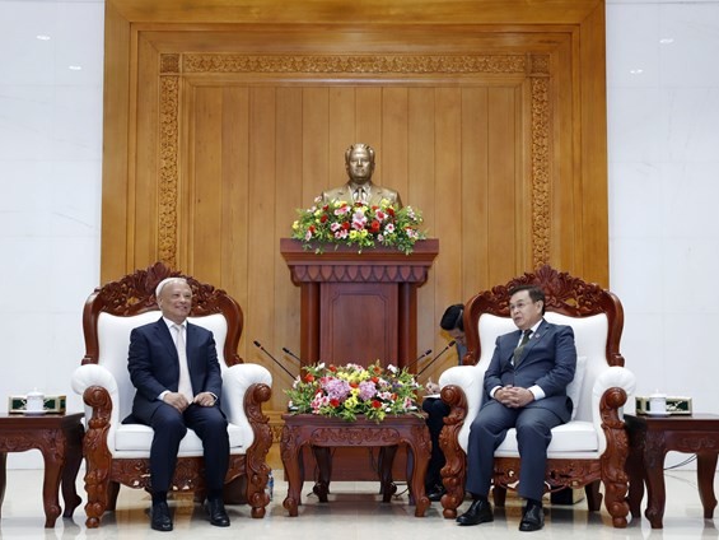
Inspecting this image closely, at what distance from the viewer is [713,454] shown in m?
4.95

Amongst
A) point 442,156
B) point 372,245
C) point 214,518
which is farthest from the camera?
point 442,156

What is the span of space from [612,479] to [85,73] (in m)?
4.87

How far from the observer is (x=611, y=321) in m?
5.50

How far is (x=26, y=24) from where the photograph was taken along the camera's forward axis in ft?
24.4

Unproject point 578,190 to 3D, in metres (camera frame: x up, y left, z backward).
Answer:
(0.60, -1.64, -7.47)

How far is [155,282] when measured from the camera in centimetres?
566

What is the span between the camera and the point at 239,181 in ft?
24.7

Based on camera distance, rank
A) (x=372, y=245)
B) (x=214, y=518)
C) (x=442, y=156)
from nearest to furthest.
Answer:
(x=214, y=518), (x=372, y=245), (x=442, y=156)

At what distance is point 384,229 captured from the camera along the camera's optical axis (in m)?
6.45

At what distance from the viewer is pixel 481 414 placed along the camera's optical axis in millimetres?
5070

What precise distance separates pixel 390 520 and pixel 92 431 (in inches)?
60.6

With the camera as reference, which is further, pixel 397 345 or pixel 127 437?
pixel 397 345

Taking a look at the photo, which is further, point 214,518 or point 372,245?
point 372,245

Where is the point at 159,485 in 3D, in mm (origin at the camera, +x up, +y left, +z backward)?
(-1037, 961, -4775)

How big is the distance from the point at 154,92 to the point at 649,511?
469 cm

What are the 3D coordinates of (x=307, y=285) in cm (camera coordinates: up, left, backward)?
(-11, 35, -661)

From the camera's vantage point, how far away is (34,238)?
7.37 m

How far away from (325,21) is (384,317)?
243 centimetres

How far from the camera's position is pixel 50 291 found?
24.1 ft

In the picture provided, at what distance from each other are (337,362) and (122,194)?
7.13 feet

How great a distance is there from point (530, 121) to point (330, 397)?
3.40 meters
